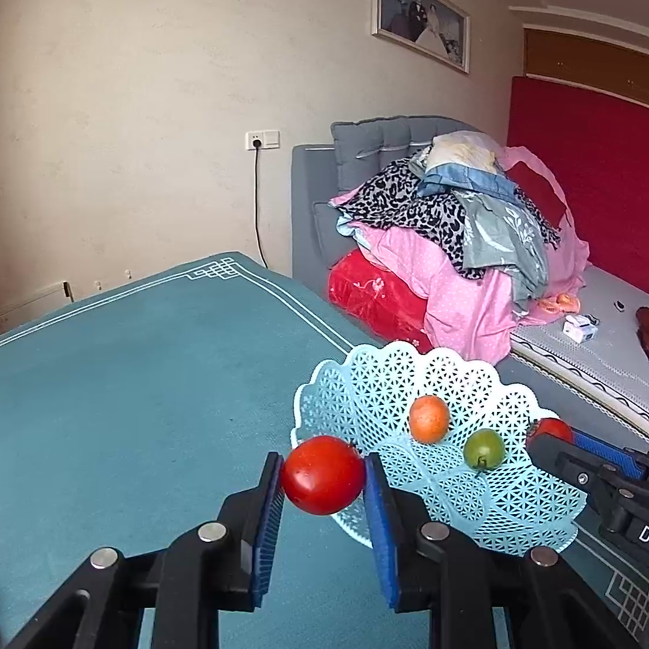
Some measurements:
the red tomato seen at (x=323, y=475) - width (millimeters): 26
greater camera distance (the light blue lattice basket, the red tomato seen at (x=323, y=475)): light blue lattice basket
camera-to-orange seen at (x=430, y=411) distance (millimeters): 270
